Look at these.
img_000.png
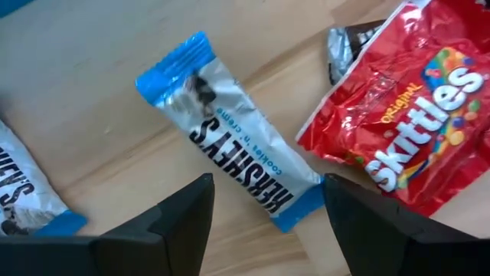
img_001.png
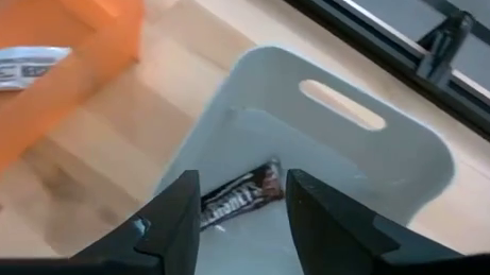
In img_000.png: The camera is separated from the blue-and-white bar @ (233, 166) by 10 cm.
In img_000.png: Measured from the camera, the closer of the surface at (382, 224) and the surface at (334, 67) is the surface at (382, 224).
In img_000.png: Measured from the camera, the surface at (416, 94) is 10 cm away.
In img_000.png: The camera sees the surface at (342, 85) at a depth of 10 cm.
